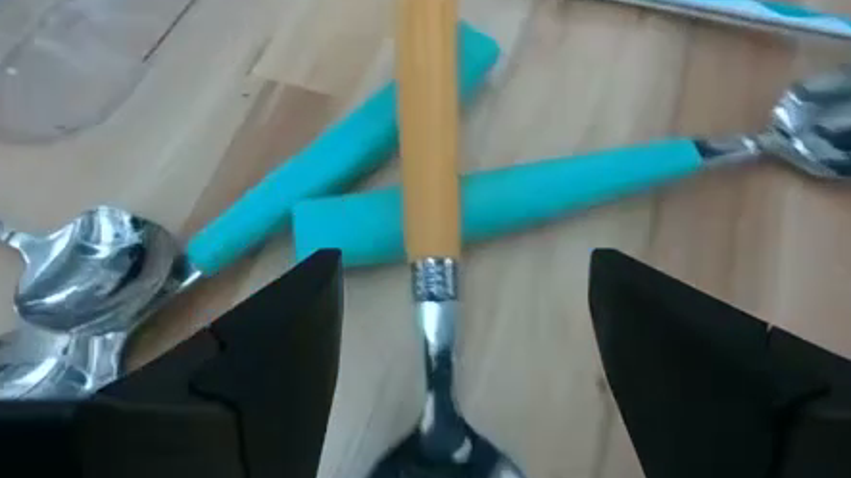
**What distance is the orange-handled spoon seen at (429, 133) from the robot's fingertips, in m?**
0.060 m

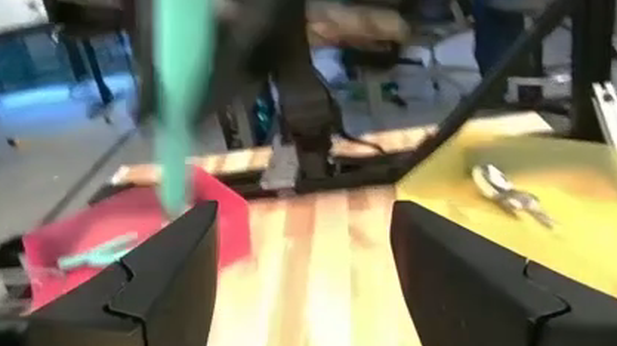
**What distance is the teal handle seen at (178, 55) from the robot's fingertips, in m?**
0.080 m

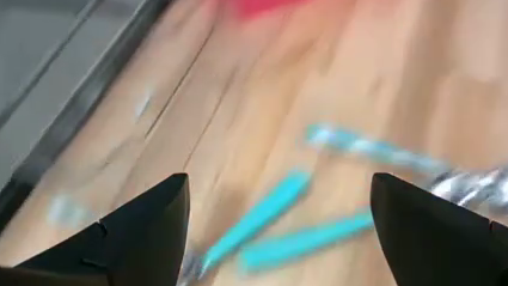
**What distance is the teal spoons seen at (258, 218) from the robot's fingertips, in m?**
0.218 m

